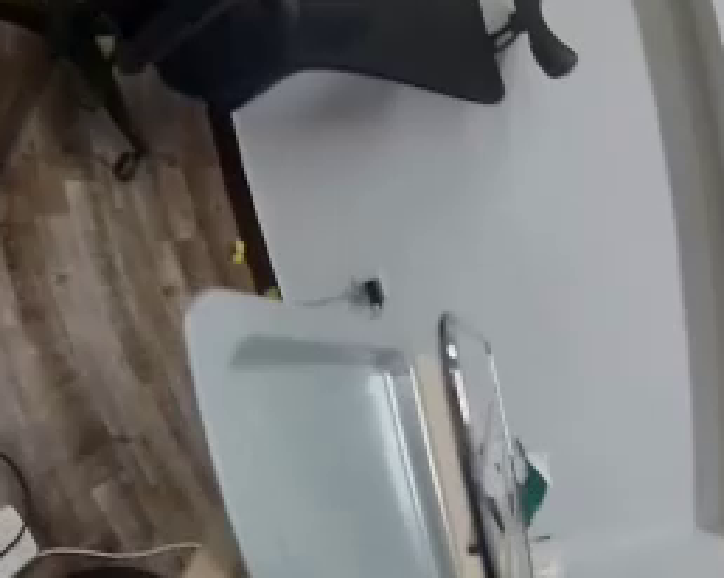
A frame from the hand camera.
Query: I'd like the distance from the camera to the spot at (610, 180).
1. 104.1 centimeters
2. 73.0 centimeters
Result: 1
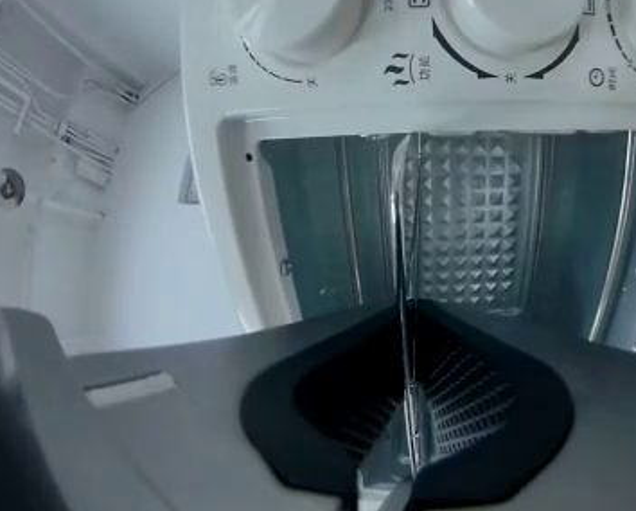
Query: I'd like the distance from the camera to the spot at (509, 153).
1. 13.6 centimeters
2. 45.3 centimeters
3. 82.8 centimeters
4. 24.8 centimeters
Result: 4
